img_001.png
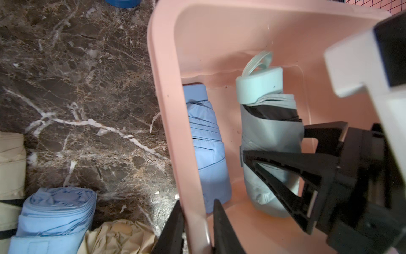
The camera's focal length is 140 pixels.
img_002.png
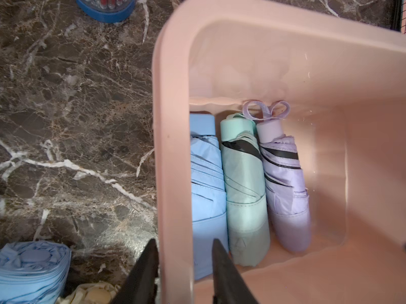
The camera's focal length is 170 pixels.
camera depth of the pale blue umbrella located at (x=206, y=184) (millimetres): 178
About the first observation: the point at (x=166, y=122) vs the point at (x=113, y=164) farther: point at (x=113, y=164)
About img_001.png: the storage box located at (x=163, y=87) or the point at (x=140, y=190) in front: storage box located at (x=163, y=87)
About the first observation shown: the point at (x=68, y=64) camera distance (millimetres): 178
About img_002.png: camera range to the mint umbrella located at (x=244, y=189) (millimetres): 189
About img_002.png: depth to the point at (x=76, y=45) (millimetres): 171
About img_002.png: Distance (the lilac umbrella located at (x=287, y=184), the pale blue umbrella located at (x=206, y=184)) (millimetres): 98
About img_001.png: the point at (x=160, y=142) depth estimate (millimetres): 214
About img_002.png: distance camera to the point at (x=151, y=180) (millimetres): 202
